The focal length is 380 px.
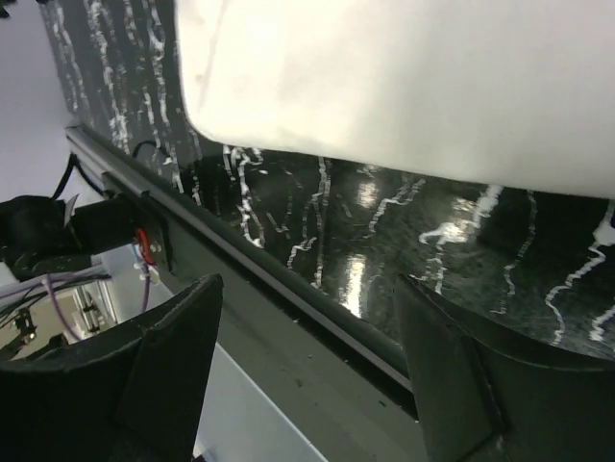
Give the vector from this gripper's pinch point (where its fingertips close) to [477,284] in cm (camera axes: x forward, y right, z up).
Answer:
(1.3, 7.4, -0.2)

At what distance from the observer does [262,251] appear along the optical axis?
291 mm

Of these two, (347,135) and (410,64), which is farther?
(347,135)

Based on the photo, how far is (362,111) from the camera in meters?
0.142

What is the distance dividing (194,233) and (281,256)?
14.8 cm

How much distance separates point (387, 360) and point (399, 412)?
31mm

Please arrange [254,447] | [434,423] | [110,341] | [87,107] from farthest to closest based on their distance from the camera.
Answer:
[87,107] → [254,447] → [434,423] → [110,341]

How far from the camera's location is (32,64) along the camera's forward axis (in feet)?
1.918

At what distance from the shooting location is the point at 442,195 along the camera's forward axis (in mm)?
161

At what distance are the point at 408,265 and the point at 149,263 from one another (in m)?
0.400

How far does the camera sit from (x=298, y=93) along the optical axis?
162mm

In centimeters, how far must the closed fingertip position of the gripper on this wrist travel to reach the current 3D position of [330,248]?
8.1

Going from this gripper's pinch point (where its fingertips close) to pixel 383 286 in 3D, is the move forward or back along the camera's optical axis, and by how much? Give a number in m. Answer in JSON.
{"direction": "forward", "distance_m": 0.056}

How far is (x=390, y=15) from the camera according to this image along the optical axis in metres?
0.123

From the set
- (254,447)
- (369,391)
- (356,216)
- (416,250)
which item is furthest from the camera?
(254,447)

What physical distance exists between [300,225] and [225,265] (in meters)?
0.128

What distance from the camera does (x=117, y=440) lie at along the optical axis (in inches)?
2.82

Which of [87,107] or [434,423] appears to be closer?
[434,423]

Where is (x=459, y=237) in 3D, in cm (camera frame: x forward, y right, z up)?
(16.1, 6.4, -0.1)

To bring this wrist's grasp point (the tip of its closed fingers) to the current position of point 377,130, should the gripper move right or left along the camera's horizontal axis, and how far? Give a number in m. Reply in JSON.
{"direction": "right", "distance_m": 0.026}

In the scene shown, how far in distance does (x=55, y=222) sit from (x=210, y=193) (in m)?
0.218

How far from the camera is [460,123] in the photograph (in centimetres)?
11.7

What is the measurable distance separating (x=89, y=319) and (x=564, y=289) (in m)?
1.442

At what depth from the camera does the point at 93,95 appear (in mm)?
478

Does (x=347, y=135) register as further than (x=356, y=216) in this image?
No

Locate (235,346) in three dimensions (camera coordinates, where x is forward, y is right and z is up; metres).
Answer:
(0.381, -0.077, -0.112)

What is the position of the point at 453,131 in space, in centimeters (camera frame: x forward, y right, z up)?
(12.0, 4.5, 3.3)
